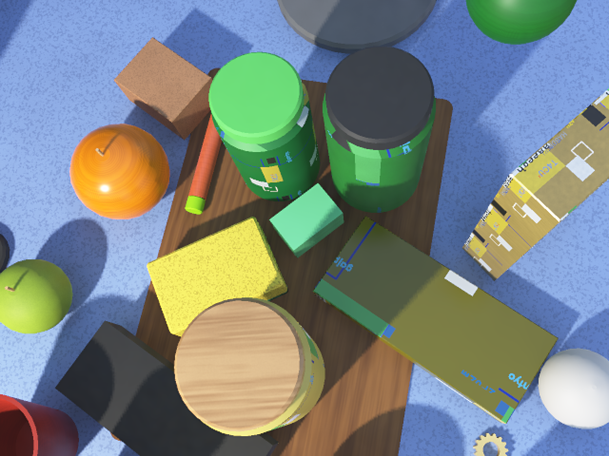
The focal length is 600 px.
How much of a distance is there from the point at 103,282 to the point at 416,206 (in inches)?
10.98

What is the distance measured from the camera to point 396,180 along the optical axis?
44.3cm

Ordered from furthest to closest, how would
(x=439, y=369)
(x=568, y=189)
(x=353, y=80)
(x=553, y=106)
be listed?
(x=553, y=106) → (x=439, y=369) → (x=353, y=80) → (x=568, y=189)

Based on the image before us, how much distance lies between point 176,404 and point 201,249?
120mm

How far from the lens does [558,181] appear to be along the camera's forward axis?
1.096ft

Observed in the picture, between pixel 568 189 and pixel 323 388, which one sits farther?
pixel 323 388

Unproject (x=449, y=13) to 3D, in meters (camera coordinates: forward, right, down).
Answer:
(0.566, 0.136, -0.201)

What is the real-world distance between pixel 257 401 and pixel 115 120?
1.119ft

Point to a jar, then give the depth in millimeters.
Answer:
(378,126), 381 millimeters

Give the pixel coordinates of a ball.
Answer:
(576, 388)

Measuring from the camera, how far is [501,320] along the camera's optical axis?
462 mm

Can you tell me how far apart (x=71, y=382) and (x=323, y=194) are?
0.247 m

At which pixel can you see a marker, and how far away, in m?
(204, 170), 0.527 m

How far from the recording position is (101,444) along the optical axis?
48.8cm

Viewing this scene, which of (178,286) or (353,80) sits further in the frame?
(178,286)

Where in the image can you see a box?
[543, 191]

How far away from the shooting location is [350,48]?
21.77 inches

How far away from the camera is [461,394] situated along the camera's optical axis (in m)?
0.459

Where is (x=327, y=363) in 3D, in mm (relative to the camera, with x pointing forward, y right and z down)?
(487, 19, 109)

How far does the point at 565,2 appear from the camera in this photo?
34.8 cm

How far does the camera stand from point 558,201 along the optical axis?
33.1cm
